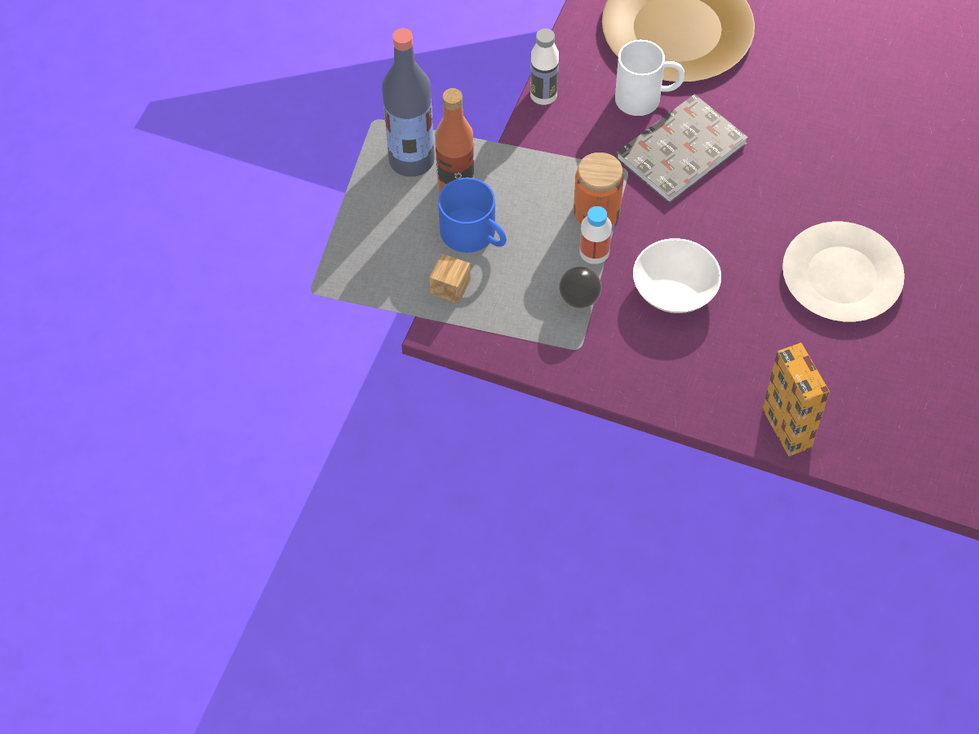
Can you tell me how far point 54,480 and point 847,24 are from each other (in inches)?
71.17

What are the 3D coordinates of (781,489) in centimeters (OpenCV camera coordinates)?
(59.5, 25.0, 356.9)

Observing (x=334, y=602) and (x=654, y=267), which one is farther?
(x=334, y=602)

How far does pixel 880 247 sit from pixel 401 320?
4.213ft

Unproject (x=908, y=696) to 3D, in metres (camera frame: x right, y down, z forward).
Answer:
(0.798, 0.627, 3.342)

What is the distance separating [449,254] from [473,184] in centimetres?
11.7

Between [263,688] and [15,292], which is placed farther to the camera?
[15,292]

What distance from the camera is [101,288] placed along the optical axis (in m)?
3.833

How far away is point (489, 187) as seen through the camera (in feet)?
9.109

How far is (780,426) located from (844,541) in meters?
0.979

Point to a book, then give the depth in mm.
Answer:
[681, 148], 2893 mm

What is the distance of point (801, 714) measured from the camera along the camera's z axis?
10.910 feet

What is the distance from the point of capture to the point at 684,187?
2.860m

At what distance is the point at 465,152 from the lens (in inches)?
108.61

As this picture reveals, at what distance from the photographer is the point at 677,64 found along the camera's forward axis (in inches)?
113.93

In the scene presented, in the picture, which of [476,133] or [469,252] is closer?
[469,252]

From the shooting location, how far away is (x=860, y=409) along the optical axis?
8.717ft

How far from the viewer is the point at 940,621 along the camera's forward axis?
134.65 inches
